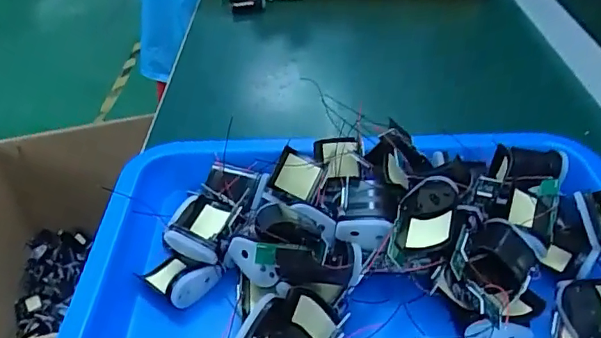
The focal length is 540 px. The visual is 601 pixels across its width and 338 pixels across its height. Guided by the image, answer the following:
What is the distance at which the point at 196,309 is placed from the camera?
1.024 ft

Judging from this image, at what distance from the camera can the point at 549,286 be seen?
319mm

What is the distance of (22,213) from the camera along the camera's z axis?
44.70 inches

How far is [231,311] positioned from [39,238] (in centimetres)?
99.4

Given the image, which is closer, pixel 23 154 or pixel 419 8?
pixel 419 8

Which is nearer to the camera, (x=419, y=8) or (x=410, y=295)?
(x=410, y=295)

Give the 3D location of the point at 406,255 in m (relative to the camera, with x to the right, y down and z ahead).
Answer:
(0.059, 0.048, 0.299)

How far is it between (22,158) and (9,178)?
58 mm

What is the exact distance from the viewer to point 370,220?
0.308m

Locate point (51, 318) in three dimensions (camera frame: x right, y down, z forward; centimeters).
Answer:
(-48.4, 29.1, 103.2)

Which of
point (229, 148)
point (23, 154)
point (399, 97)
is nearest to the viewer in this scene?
point (229, 148)

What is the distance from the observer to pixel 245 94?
801 millimetres

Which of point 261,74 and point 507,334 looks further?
point 261,74

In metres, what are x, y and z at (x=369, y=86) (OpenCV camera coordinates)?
(0.106, -0.128, 0.833)

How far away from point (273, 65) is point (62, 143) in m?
0.565

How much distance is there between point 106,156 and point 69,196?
0.132 meters

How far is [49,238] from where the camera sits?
3.790ft

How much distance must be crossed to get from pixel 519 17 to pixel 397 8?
18.0cm

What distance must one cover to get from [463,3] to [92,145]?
74.5 centimetres

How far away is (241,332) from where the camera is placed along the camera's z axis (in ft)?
0.938

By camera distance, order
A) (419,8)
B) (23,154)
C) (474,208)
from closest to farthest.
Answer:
(474,208)
(419,8)
(23,154)

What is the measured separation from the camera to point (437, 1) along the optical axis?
707 millimetres

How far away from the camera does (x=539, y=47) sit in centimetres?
79.4
